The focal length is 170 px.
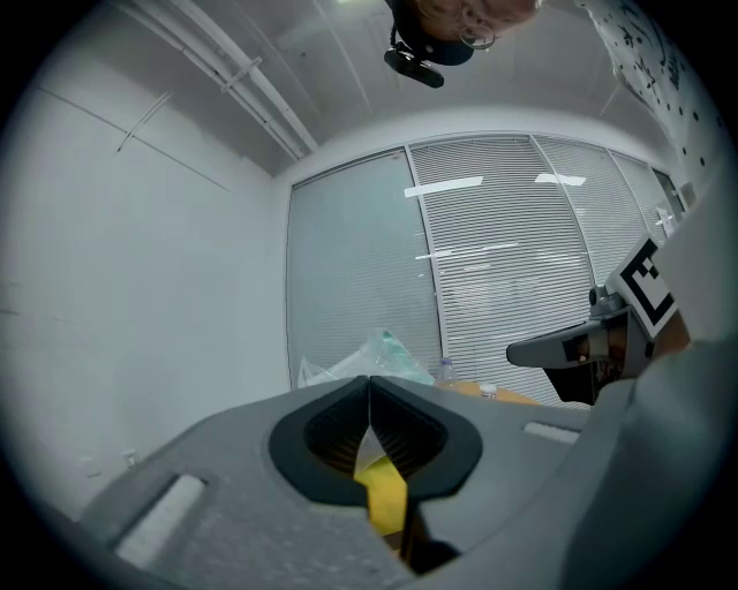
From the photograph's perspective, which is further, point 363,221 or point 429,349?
point 363,221

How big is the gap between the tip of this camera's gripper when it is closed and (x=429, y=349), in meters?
0.936

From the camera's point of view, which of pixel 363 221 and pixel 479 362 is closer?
pixel 479 362

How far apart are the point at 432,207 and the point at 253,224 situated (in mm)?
1454

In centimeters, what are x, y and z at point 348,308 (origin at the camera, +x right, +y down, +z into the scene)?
(-12.6, 10.4, 111.9)

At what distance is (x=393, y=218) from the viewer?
1.118 meters

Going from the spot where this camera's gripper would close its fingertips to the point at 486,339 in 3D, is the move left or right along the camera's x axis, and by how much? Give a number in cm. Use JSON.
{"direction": "right", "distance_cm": 65.5}

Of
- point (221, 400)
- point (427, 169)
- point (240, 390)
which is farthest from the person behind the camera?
point (427, 169)

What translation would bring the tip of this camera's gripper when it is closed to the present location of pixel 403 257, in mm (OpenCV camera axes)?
(210, -272, 951)

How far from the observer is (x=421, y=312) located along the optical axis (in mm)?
981

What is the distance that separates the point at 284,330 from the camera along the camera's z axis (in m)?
1.223

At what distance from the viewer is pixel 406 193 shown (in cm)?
111.6

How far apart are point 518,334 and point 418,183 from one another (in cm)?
117.6

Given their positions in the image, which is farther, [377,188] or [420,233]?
[377,188]

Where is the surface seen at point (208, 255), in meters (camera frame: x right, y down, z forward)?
(-1.080, -0.251, 0.912)

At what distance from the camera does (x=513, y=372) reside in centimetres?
76.4

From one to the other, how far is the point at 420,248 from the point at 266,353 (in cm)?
135.1

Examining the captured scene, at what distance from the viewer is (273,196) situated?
59.57 inches

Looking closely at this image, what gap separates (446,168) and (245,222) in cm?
164.7

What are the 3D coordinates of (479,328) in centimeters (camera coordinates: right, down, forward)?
(62.6, 20.7, 87.0)

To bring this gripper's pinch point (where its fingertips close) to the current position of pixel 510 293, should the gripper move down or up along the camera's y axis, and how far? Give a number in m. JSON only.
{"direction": "up", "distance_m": 0.048}

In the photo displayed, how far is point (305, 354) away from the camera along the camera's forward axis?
3.831 feet

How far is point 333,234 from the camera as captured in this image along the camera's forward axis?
123.8 cm

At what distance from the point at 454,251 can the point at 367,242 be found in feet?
1.858

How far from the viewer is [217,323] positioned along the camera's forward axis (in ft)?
3.023

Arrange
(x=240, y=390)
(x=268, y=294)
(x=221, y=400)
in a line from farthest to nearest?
(x=268, y=294), (x=240, y=390), (x=221, y=400)

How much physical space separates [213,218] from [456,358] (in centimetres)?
185.9
